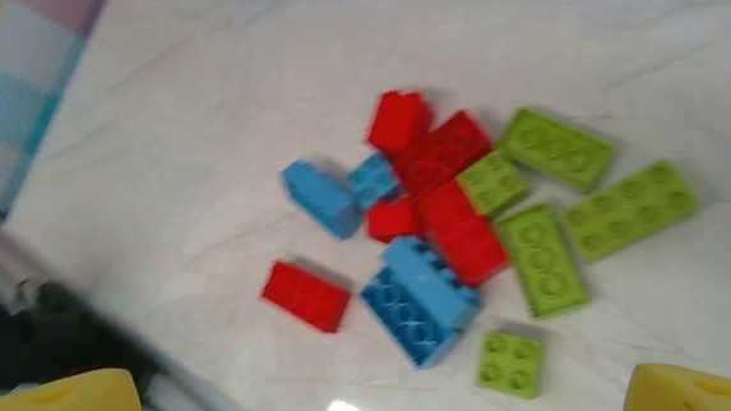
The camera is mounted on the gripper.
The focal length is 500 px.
Query: Based on the image, is the lime green brick at 653,198 less than 0.05 m across?
Result: Yep.
Query: is the long green brick at 551,283 too wide for a gripper opening of 0.02 m?
Result: Yep.
Query: which way does the long green brick at 551,283 need to move to get to the large blue brick at 314,189? left or right?
Result: left
Query: Hey, how would you shift the lime green brick at 653,198 so it ends up where the large blue brick at 314,189 is? Use the camera's left/right, up/down and forward/back. Give it in m. Positive means right and down and forward.
Result: (-0.191, -0.007, 0.093)
Query: Starting from the lime green brick at 653,198, which way in the image do you go to reach the long green brick at 551,283: up or down?
Result: down
Query: Does the large blue brick at 314,189 have a width smaller than 0.012 m?
Result: Nope.
